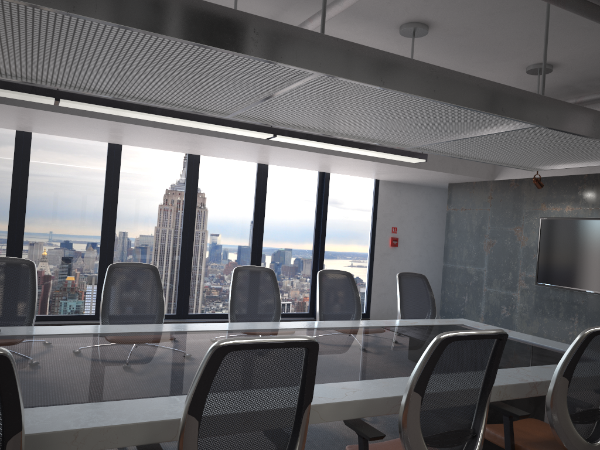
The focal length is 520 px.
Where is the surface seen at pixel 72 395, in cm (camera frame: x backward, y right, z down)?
(-220, -97, 72)

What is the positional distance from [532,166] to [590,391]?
9.29 ft

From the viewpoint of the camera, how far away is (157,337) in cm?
344

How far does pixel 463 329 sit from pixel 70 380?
336 cm

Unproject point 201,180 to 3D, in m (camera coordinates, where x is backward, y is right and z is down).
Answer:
(-8.00, -1.52, -0.69)

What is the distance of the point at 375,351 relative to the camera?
137 inches

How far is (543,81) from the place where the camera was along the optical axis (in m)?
3.31

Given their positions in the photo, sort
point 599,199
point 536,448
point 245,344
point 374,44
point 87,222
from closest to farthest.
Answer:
point 245,344 < point 536,448 < point 374,44 < point 599,199 < point 87,222

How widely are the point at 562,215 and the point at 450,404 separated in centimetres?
567

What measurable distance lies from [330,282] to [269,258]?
12.1ft

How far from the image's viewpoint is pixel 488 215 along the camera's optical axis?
8.24 meters

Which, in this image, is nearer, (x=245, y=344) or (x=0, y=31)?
(x=245, y=344)

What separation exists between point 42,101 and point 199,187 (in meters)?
3.70

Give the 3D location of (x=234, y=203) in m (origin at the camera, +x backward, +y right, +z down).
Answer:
(-8.26, -1.05, -0.35)

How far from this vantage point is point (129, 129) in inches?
234

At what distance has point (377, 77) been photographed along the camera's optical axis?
2.70 m

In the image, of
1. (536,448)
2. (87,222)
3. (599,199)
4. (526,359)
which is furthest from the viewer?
(87,222)

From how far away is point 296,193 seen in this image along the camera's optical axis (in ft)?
28.8

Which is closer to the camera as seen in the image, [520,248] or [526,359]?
[526,359]

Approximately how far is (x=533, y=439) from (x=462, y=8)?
10.3 ft

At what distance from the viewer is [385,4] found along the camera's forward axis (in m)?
4.11

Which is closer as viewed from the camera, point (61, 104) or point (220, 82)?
point (220, 82)

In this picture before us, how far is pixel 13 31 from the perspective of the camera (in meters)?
2.33
